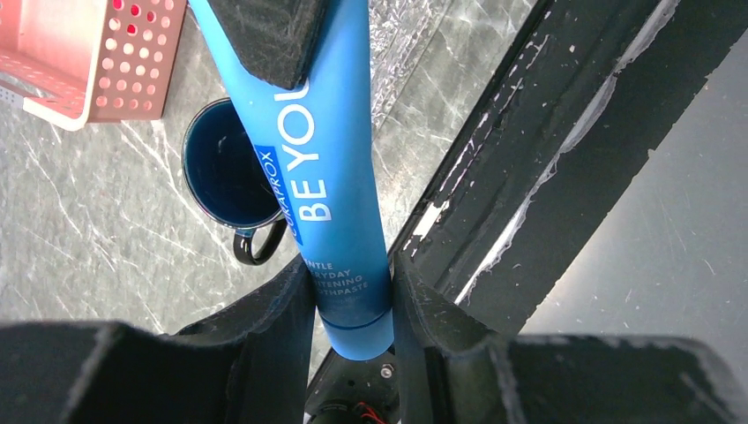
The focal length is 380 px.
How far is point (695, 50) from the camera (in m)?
0.25
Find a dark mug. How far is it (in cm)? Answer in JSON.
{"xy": [224, 176], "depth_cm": 29.8}
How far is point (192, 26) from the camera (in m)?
0.34
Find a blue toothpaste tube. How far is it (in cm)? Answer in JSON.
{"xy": [307, 123], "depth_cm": 9.1}
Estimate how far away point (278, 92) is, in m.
0.09
